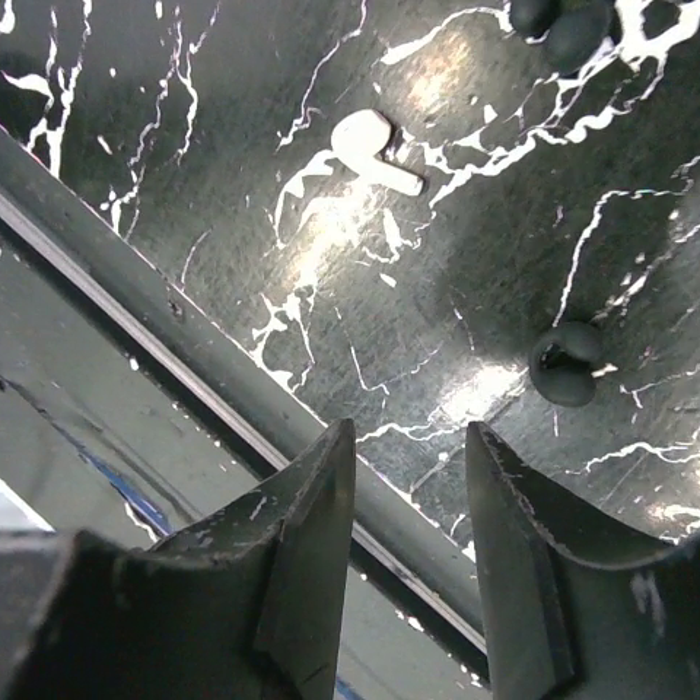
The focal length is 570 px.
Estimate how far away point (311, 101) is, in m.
0.187
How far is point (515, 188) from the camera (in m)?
0.175
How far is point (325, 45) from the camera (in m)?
0.180
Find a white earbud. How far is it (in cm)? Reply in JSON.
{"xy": [359, 137], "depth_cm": 17.5}
